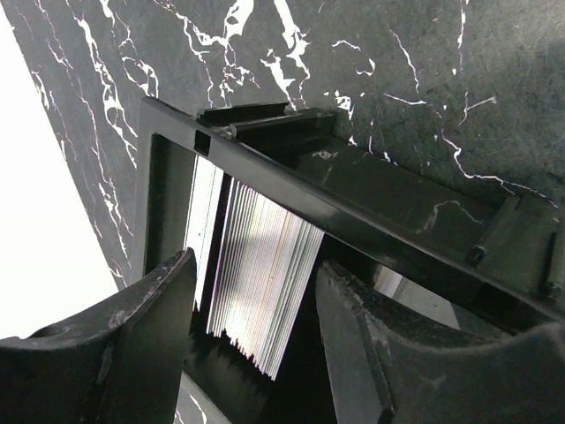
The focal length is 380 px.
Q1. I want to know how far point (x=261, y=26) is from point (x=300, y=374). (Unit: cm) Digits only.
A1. 17.1

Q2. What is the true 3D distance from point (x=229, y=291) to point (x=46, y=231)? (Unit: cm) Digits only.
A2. 28.2

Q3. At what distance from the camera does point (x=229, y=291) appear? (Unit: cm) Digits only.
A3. 17.2

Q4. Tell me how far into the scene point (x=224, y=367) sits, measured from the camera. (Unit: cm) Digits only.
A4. 18.0

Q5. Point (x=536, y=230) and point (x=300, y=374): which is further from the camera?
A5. point (x=300, y=374)

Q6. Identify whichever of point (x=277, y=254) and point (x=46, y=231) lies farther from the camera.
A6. point (x=46, y=231)

